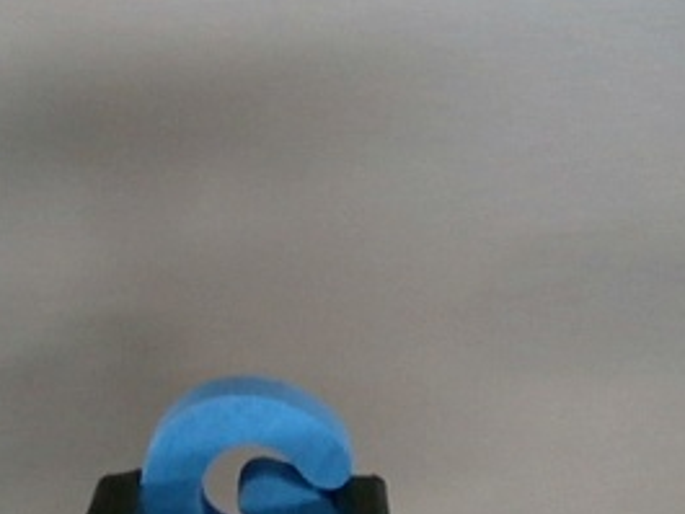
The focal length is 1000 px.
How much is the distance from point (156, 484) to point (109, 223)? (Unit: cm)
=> Approx. 9.9 cm
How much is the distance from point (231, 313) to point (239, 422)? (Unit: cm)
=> Approx. 9.6 cm
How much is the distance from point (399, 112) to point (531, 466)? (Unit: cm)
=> Approx. 9.4 cm
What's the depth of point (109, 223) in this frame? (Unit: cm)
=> Approx. 23.7 cm
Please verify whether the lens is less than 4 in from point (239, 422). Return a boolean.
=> False
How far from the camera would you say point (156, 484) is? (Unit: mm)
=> Approx. 151 mm
